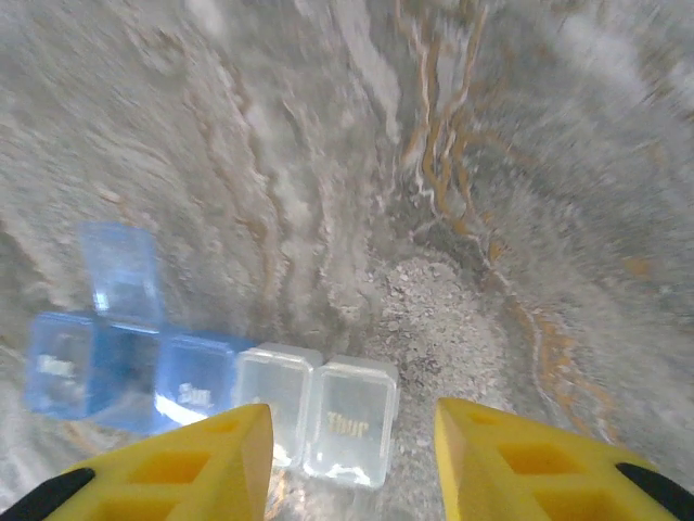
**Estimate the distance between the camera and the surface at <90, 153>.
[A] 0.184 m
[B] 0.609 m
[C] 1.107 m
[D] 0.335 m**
[A]

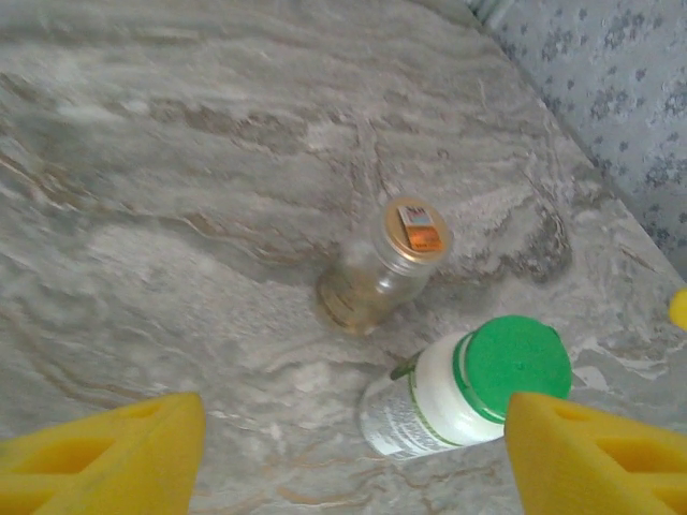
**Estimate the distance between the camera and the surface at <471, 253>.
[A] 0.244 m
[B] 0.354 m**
[B]

